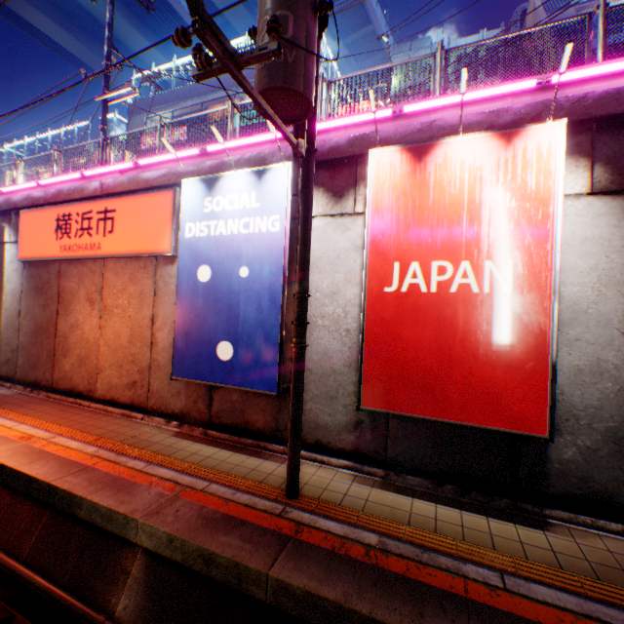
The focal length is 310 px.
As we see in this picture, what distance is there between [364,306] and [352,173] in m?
2.73

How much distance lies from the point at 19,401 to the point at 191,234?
24.4ft

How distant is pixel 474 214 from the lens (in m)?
4.66

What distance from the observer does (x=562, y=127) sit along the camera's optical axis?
14.1 ft

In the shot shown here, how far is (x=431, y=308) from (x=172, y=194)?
6683 millimetres

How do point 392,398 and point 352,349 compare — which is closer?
point 392,398

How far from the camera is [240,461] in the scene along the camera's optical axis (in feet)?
19.5

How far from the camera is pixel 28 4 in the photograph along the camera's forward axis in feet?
94.5

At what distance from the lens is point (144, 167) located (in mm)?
8781

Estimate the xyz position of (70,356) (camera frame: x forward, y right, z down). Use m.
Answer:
(9.27, -7.17, 1.32)

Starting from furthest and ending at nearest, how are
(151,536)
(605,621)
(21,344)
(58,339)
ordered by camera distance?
(21,344)
(58,339)
(151,536)
(605,621)

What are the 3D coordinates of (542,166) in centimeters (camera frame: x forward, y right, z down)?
(436, 322, -203)

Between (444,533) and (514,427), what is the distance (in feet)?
5.69

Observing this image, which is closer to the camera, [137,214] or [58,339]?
[137,214]

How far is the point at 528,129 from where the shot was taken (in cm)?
443

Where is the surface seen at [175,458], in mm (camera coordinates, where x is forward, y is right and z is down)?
(5891, -2586, 2770)

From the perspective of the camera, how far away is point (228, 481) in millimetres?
5207

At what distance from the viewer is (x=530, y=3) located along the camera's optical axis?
18.6 meters

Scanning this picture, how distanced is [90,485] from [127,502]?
3.00 ft

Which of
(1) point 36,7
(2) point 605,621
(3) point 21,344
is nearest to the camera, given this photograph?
(2) point 605,621

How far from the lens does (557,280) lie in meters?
4.27

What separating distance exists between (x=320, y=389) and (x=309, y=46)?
540 centimetres
